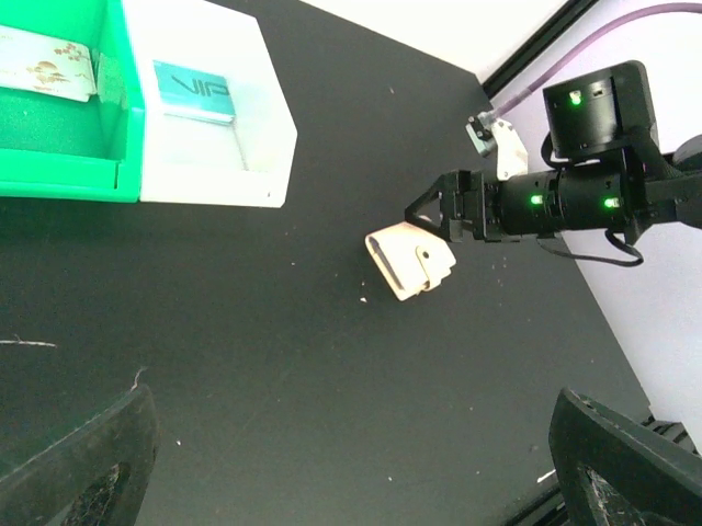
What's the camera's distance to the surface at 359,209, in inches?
about 19.1 inches

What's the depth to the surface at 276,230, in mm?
about 405 millimeters

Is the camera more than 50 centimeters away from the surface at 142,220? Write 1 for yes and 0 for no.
0

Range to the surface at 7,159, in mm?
about 253 millimeters

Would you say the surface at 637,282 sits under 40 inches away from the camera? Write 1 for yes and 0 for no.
1

